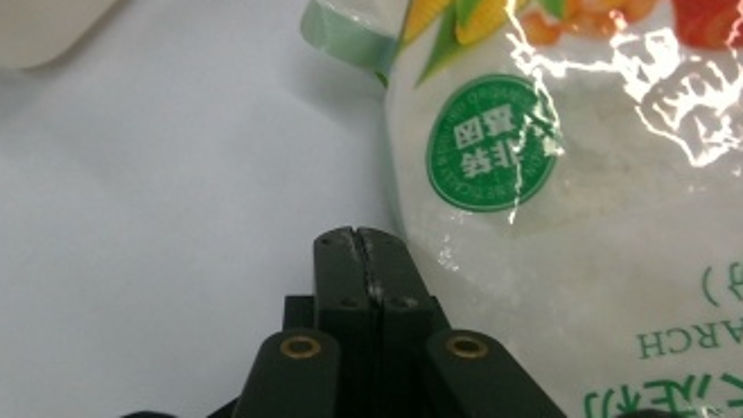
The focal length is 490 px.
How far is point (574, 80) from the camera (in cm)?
11.2
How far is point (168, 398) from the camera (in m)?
0.12
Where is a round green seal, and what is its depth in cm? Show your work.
Position in the image: (495, 136)
Endpoints: (459, 205), (529, 82)
Apparent size = √((529 − 459)² + (205 − 82)²) = 142 px
Actual size ≈ 3.2 cm
Depth = focal length × actual size / apparent size = 490 × 3.2 / 142 = 11.0 cm
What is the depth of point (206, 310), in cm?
12.8
